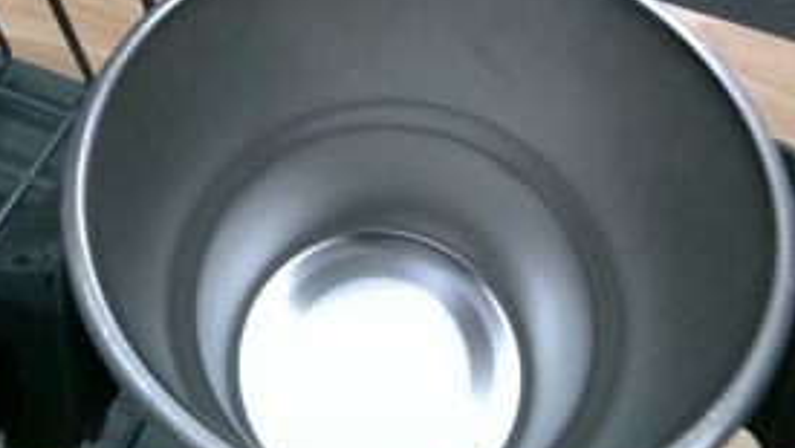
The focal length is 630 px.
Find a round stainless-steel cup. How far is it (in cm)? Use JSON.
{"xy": [414, 270], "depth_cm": 11.8}
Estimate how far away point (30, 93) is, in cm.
18.3
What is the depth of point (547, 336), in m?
0.10
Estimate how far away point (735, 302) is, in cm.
6.2
